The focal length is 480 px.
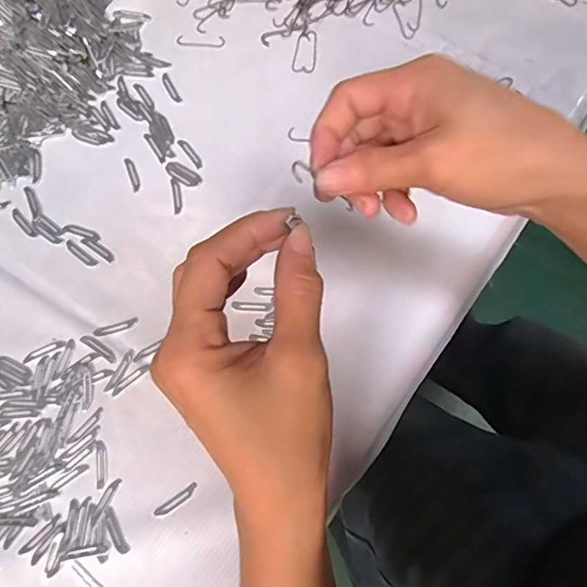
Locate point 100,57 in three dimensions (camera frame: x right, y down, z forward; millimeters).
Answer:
(-170, -208, 431)

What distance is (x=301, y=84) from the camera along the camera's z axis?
0.426m

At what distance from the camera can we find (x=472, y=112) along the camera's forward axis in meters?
0.196

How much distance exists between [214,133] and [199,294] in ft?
0.909

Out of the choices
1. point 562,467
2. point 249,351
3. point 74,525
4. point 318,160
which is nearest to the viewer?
point 249,351

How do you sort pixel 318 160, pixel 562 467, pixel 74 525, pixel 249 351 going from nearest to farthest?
1. pixel 249 351
2. pixel 318 160
3. pixel 74 525
4. pixel 562 467

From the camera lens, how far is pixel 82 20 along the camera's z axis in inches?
16.98

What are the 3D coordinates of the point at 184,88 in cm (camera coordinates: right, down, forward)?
(-9.6, -18.1, 43.1)

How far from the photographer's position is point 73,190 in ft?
1.358

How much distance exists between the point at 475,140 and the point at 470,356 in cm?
66.3

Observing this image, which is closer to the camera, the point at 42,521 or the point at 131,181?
the point at 42,521

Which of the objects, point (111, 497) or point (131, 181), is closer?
point (111, 497)

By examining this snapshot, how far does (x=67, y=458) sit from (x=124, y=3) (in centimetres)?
39.5

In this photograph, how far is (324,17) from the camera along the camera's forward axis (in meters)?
0.441

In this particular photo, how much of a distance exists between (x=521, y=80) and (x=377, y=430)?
1.061 ft

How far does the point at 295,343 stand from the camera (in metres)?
0.186

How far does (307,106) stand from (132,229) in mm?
182

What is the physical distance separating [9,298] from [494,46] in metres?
0.463

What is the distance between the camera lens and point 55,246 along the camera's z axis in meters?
0.403

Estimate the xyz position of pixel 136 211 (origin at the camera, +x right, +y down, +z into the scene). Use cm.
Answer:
(-13.2, -6.9, 40.9)

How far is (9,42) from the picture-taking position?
0.415 metres

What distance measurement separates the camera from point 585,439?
16.66 inches

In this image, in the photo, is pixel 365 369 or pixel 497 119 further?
pixel 365 369
